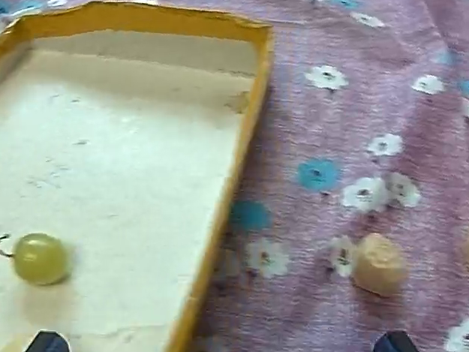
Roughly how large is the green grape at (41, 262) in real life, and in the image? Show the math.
Actual size ≈ 2.4 cm
Endpoints: (41, 233), (41, 286)
Size in pixels = 286 - 233 = 53 px
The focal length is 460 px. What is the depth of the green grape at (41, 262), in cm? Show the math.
Distance from the camera = focal length × actual size / size in pixels = 460 × 2.4 / 53 = 20.8 cm
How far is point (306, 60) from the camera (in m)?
0.29
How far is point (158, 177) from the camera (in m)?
0.24
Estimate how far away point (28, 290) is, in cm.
20.6
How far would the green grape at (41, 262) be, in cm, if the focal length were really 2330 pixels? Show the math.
Distance from the camera = focal length × actual size / size in pixels = 2330 × 2.4 / 53 = 105.5 cm
